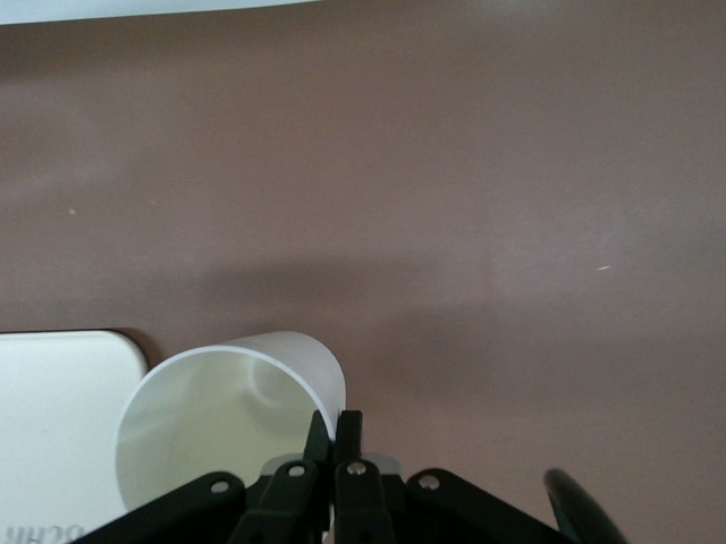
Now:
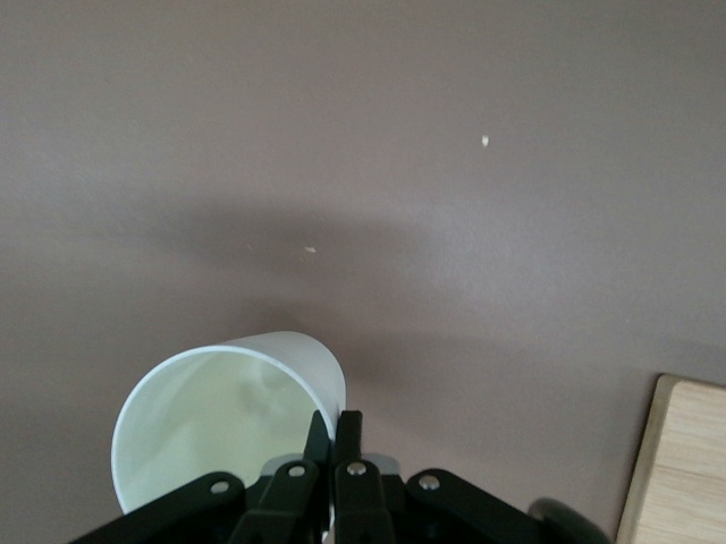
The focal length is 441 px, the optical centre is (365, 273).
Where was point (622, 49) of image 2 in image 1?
out of view
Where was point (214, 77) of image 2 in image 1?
[476, 137]
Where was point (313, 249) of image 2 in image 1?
[612, 266]
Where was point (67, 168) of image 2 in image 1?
[358, 254]
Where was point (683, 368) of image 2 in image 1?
out of view
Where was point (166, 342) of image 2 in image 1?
[492, 390]
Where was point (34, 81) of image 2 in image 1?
[310, 186]
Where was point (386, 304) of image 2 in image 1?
[696, 297]
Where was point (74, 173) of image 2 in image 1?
[366, 258]
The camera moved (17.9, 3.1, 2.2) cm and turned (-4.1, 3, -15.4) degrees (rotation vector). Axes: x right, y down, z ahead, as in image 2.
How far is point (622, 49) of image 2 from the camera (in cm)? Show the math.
In image 1: out of view, so can't triangulate
Estimated depth ≈ 25.9 cm
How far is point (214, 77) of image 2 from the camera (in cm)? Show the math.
In image 1: (476, 137)
Lens distortion: small
Without the rotation = (476, 137) rotated by (4.1, -3, 15.4) degrees = (491, 136)
Disparity in x = 491 - 214 = 277 px
Pixels from centre = 491 - 365 = 126 px
Depth = (focal length * move right - pixels from centre * move ahead) / disparity = (441 * 17.9 - 126 * 2.2) / 277 = (7893.9 - 277.2) / 277 = 7616.7 / 277 = 27.5 cm
